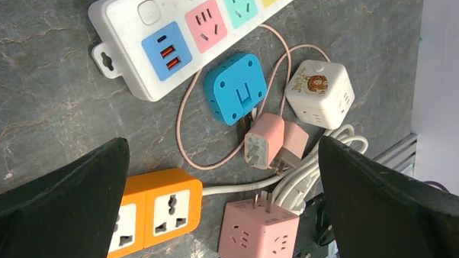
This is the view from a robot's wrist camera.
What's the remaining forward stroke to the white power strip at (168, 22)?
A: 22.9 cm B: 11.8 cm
B
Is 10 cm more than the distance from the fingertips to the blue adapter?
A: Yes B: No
B
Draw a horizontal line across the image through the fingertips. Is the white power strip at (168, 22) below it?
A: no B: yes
A
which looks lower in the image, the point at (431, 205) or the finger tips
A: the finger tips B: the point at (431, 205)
B
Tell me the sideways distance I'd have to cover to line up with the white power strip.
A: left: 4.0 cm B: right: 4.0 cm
A
